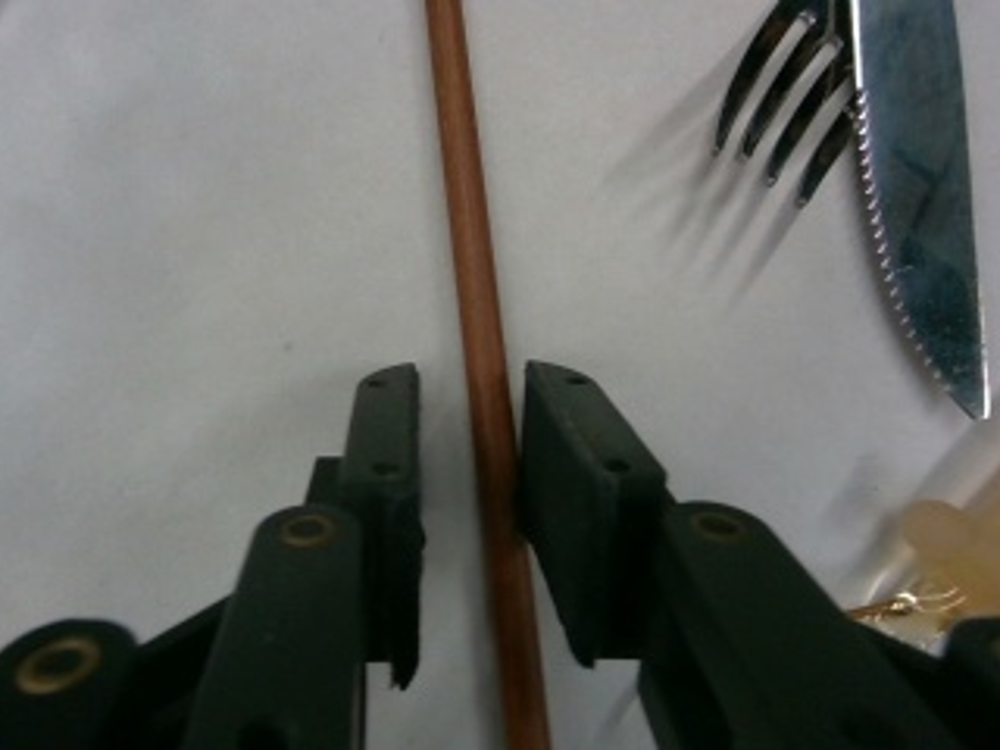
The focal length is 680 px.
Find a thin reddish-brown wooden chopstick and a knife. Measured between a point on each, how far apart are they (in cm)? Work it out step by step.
Thin reddish-brown wooden chopstick: at (464, 173), depth ≈ 11.2 cm
Knife: at (904, 32), depth ≈ 11.0 cm
Difference in the image plane ≈ 7.6 cm
Depth difference = 11.2 - 11.0 = 0.2 cm
Straight-line distance = √(difference in the image plane² + depth difference²) = √(7.6² + 0.2²) = 7.6 cm
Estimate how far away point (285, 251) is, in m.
0.113
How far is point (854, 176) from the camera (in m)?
0.115
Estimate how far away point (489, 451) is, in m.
0.105
